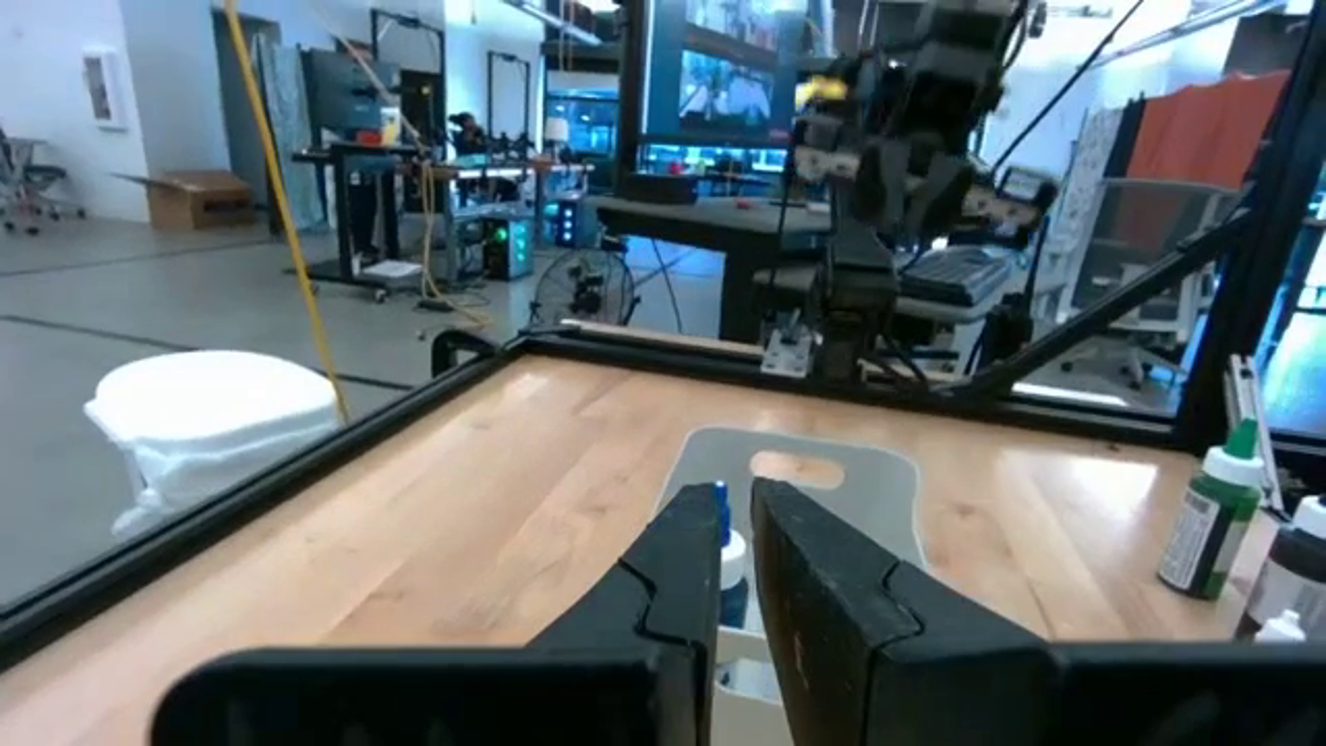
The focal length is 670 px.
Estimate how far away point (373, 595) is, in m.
0.38
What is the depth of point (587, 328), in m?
0.88
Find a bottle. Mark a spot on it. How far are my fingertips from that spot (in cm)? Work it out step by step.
Where the fingertips would meet: pixel (730, 499), depth ≈ 11.0 cm
Bottle: pixel (1223, 500), depth ≈ 40.8 cm
Ahead = object depth − fingertip depth = 40.8 − 11.0 = 29.8 cm
Right of the fingertips ≈ 33.1 cm
Down from the fingertips ≈ 5.4 cm
Distance = √(ahead² + right² + down²) = √(29.8² + 33.1² + 5.4²) = 44.9 cm
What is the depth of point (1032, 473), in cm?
59.5
